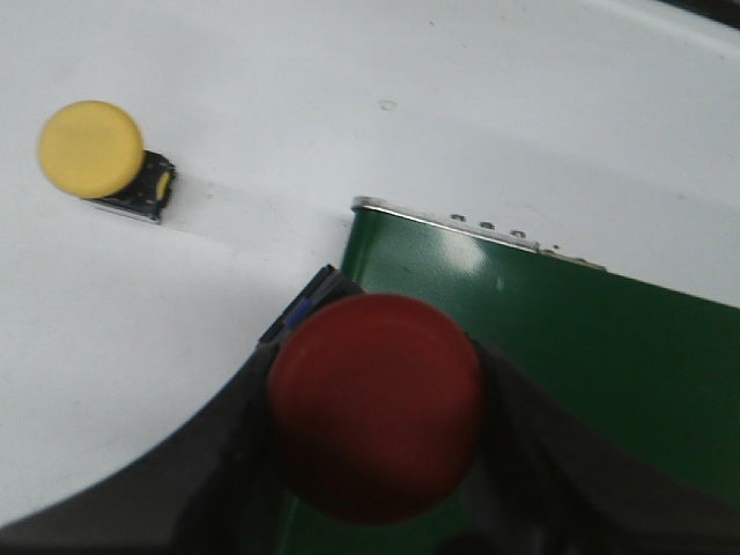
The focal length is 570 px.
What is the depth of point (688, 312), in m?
0.250
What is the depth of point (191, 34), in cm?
30.6
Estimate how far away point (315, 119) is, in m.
0.309
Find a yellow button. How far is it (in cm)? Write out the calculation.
Position in the image: (90, 143)
Edge pixels: (55, 113), (126, 184)
Span in the image = √((126 − 55)² + (184 − 113)²) = 100 px
True span ≈ 3.8 cm
Distance from the camera = focal length × true span / span in the image = 570 × 3.8 / 100 = 21.7 cm
